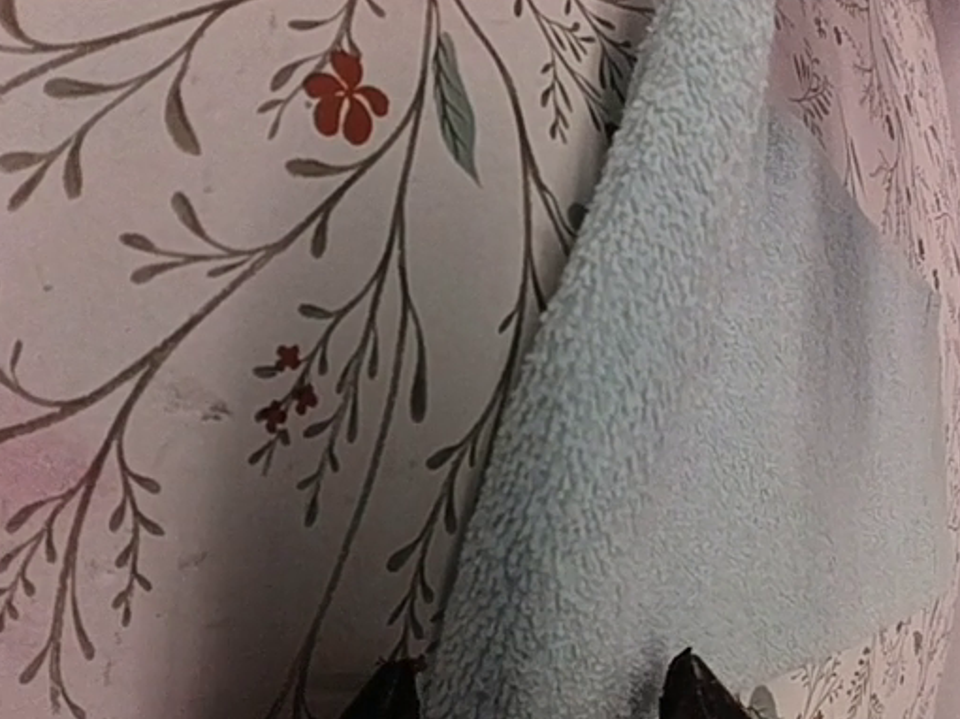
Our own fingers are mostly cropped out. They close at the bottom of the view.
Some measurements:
jaw tip to the pale blue terry towel located at x=714, y=477 distance - 7.5 cm
